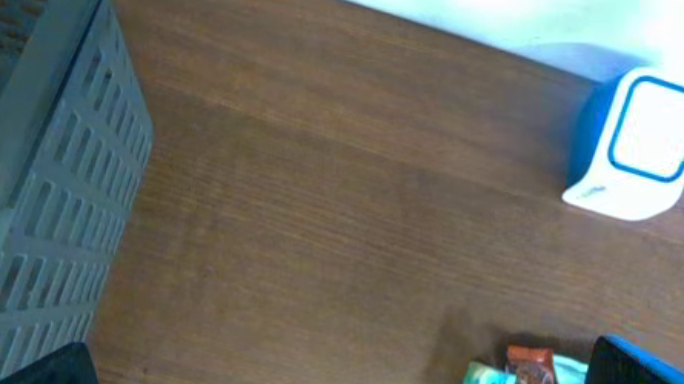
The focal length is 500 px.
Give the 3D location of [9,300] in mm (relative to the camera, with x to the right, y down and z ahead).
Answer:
(-154, 50, 230)

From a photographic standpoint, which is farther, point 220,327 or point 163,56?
point 163,56

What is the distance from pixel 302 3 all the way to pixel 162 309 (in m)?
0.33

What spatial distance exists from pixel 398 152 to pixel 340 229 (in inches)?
3.80

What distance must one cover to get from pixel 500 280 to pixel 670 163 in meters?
0.19

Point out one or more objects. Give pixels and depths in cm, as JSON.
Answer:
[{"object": "grey basket", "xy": [6, 146], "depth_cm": 17.3}]

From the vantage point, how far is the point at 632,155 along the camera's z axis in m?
0.45

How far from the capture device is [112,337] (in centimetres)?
43.1

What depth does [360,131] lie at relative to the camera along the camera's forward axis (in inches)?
19.47

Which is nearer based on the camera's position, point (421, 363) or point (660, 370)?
point (660, 370)

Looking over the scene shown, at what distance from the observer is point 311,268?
0.46 meters

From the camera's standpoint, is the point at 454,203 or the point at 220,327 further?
the point at 454,203

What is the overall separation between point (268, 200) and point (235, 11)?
0.20 metres

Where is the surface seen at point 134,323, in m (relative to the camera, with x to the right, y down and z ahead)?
(-0.181, 0.115, 0.436)

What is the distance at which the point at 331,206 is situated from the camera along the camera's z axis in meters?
0.48

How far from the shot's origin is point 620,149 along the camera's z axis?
44.4 cm

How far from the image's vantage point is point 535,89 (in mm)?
524

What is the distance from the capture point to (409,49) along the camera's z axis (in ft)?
1.70
